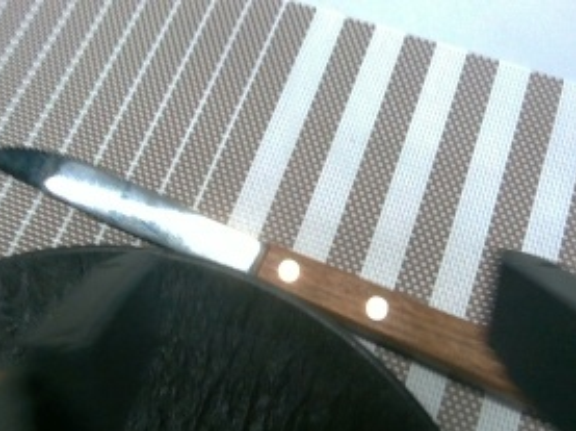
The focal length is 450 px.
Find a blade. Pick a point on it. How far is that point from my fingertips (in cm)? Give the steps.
Where the fingertips would meet: at (315, 275), depth ≈ 11.2 cm
Blade: at (88, 188), depth ≈ 15.0 cm
Forward = object depth - fingertip depth = 15.0 - 11.2 = 3.8 cm
Right of the fingertips ≈ -7.3 cm
Down from the fingertips ≈ -2.7 cm
Total distance = sqrt(forward^2 + right^2 + down^2) = sqrt(3.8^2 + (-7.3)^2 + (-2.7)^2) = 8.7 cm
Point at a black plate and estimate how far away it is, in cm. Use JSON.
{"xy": [273, 417], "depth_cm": 11.7}
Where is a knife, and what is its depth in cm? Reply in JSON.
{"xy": [398, 321], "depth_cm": 12.6}
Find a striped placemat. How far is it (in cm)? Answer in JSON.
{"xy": [385, 150], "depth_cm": 15.1}
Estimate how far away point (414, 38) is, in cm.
16.2
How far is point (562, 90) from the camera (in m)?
0.155
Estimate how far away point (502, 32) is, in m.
0.162
